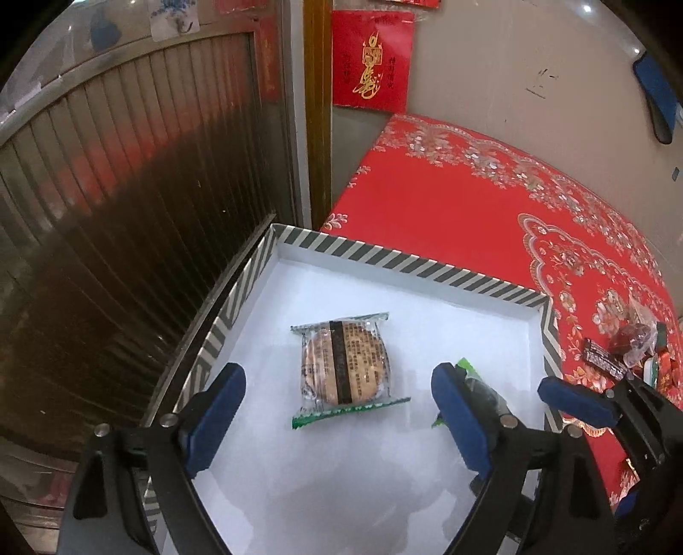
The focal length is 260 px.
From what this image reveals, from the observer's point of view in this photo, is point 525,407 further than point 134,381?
No

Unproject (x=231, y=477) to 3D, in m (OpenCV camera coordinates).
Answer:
(-0.063, 0.109, 0.118)

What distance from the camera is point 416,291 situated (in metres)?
0.188

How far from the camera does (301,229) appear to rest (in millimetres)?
178

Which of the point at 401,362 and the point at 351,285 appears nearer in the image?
the point at 401,362

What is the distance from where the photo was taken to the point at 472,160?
34.9cm

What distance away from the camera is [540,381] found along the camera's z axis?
14.1 cm

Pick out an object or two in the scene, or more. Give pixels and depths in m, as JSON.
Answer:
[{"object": "ribbed metal shutter", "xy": [128, 192], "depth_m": 0.206}, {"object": "red floral cloth", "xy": [448, 205], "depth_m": 0.267}]

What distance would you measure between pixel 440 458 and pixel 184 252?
39.0 cm

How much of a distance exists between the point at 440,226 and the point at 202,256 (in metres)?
0.351

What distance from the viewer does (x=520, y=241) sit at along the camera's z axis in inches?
9.58

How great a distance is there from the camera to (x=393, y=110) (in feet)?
1.535

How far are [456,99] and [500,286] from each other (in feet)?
1.668

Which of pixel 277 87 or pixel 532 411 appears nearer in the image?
pixel 532 411

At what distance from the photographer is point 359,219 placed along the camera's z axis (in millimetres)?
243

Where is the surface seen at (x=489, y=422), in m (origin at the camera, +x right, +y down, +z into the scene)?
(0.049, 0.042, 0.067)

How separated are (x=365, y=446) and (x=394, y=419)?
25 mm

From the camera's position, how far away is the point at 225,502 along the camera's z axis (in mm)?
108
